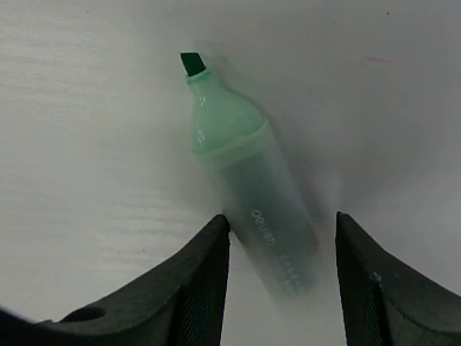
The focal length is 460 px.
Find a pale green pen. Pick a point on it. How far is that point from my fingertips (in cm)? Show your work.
Where the fingertips would meet: at (280, 225), depth ≈ 14.9 cm
Pale green pen: at (234, 145), depth ≈ 13.2 cm
Forward = object depth - fingertip depth = 13.2 - 14.9 = -1.7 cm
Right of the fingertips ≈ -1.3 cm
Down from the fingertips ≈ -2.5 cm
Total distance = √(forward² + right² + down²) = √((-1.7)² + (-1.3)² + (-2.5)²) = 3.3 cm
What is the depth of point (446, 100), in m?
0.139
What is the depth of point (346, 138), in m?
0.141
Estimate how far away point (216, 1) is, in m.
0.118
